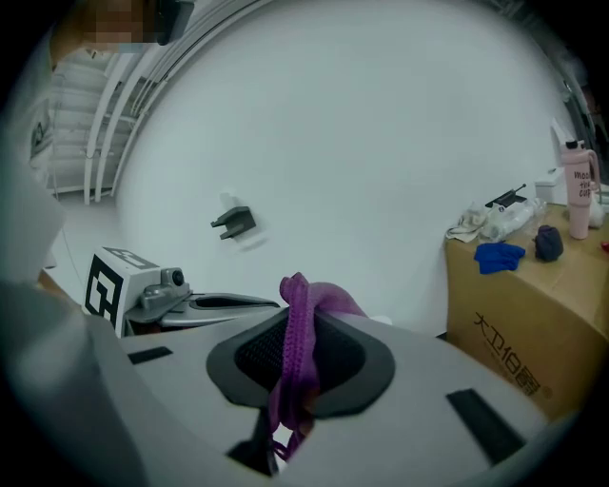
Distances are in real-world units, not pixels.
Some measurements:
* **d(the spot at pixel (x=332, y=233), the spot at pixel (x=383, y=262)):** 24 cm
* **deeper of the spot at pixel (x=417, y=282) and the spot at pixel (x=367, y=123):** The spot at pixel (x=417, y=282)
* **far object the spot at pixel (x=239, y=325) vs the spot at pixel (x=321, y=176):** The spot at pixel (x=321, y=176)
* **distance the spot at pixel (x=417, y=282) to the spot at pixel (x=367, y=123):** 68 cm
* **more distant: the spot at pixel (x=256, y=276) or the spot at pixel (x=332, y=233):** The spot at pixel (x=256, y=276)
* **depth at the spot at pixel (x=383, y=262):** 54 cm
